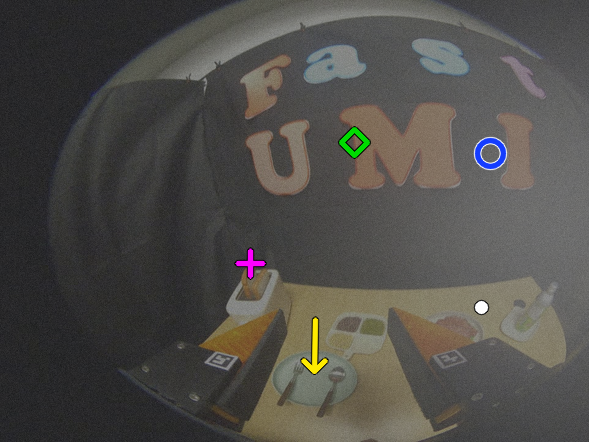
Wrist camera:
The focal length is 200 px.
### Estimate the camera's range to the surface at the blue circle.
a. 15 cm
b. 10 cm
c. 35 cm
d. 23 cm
c

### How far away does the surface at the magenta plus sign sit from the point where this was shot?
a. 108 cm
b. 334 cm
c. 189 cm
a

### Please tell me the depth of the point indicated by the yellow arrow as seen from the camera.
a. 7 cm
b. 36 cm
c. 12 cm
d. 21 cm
b

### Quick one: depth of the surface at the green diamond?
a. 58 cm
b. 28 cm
a

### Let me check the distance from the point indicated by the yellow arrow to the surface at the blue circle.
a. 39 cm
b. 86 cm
b

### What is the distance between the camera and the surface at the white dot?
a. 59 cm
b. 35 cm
b

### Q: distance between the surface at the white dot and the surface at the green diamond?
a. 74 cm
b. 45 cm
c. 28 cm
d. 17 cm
a

